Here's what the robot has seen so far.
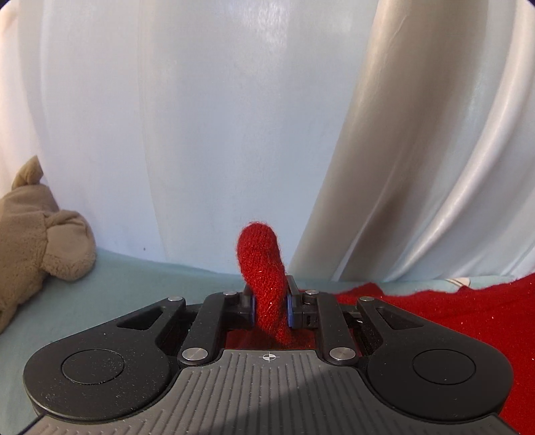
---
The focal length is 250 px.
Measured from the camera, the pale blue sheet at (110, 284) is 0.251 m away.
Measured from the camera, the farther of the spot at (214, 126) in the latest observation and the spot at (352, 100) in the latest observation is the spot at (214, 126) in the latest observation.
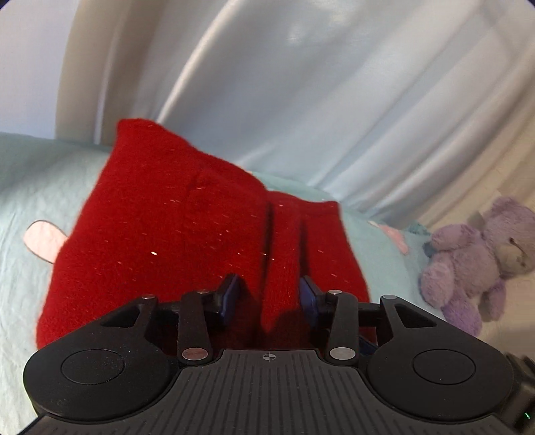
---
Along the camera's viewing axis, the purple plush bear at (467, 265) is 0.439 m out.
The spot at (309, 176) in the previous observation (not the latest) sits 0.233 m from the camera.
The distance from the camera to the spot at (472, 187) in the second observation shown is 0.541 m.
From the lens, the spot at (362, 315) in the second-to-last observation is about 0.085 m away.
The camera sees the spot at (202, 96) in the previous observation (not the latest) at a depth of 0.193 m.
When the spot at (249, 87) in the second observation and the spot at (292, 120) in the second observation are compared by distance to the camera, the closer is the spot at (249, 87) in the second observation.
